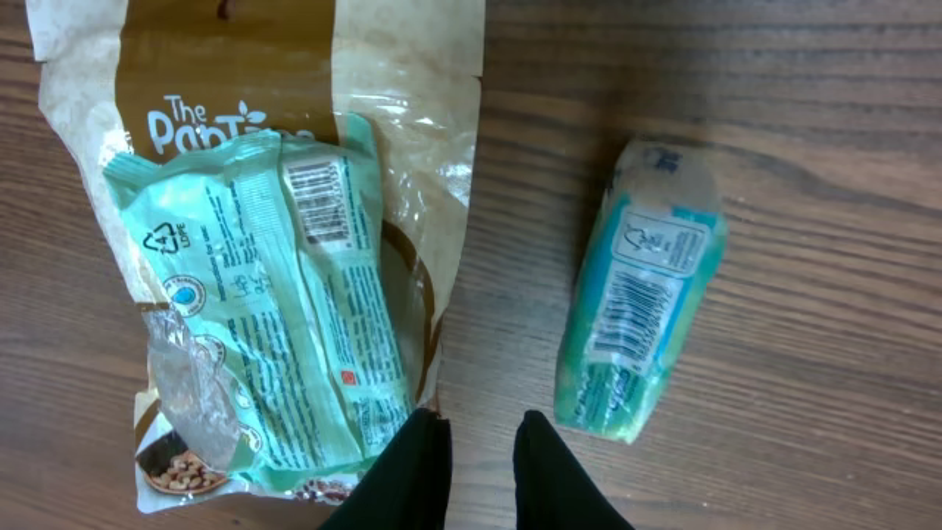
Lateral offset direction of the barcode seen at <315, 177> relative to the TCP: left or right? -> left
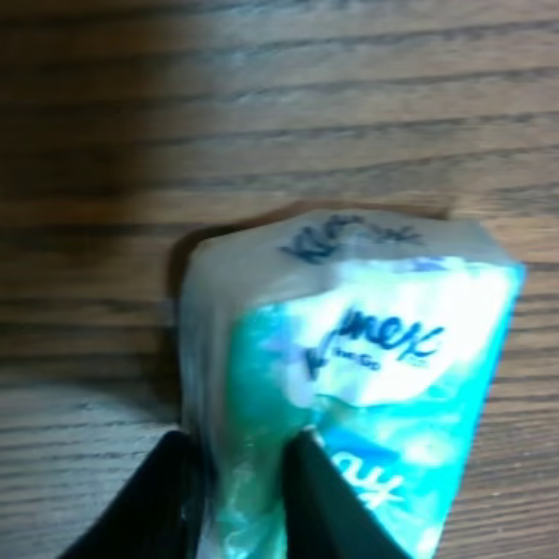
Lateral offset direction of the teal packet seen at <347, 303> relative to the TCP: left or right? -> right
